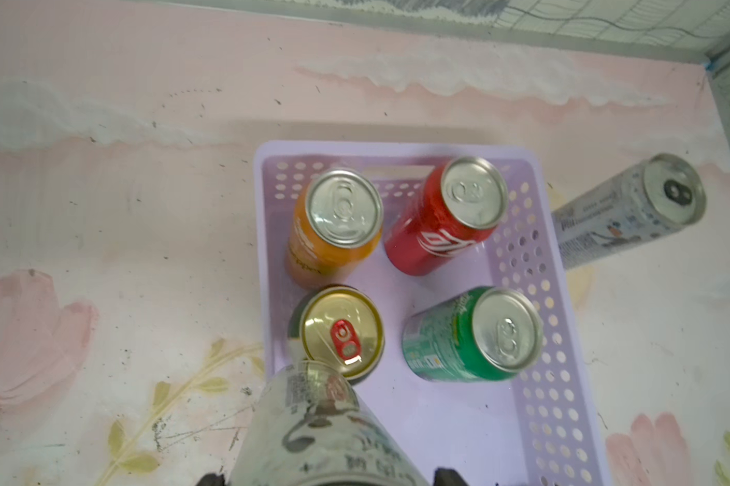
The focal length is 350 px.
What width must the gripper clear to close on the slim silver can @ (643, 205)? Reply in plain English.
0.053 metres wide.

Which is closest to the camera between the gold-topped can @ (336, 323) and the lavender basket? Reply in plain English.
The closer one is the gold-topped can.

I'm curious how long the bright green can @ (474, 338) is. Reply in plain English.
It comes to about 0.113 metres.

